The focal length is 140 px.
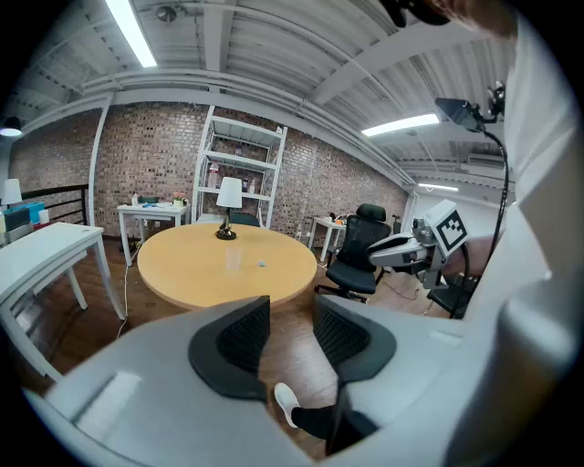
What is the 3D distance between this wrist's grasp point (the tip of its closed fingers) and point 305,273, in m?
0.547

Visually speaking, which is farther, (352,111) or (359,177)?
(359,177)

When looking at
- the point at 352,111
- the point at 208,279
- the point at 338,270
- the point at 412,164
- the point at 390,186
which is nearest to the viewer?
the point at 208,279

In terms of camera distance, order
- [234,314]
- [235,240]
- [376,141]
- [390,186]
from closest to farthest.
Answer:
[234,314]
[235,240]
[376,141]
[390,186]

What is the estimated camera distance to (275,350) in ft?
3.033

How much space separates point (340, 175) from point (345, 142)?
32.33 inches

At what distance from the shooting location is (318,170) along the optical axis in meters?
2.763

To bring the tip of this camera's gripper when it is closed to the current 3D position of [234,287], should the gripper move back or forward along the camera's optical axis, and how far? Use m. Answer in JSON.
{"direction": "forward", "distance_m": 0.330}

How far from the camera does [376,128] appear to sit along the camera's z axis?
1.586m

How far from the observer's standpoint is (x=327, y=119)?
6.800 feet

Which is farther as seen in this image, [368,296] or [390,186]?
[390,186]

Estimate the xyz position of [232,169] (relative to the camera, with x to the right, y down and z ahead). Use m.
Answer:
(-0.988, -1.036, 2.039)

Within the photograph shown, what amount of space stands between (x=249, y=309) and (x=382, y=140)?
4223mm

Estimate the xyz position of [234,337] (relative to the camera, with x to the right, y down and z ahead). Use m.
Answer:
(-0.029, 0.053, 0.057)

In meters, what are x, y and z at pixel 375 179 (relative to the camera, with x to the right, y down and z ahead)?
(2.512, -1.612, 3.662)

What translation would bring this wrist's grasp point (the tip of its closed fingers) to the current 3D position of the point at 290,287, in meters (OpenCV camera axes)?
(-0.015, 0.160, 0.396)

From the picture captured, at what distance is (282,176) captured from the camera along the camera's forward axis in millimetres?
2473

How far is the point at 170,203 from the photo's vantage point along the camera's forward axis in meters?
1.443

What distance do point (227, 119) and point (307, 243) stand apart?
2.702 m

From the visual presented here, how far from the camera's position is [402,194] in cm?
471.0

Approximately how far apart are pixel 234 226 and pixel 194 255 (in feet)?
2.018

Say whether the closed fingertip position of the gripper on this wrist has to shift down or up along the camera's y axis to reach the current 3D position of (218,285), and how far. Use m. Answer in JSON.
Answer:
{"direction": "down", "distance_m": 0.133}

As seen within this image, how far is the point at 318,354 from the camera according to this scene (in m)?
0.935

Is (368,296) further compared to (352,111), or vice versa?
(352,111)

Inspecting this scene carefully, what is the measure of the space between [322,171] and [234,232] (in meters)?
2.493

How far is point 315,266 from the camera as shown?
0.716m

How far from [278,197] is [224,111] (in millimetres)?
1788
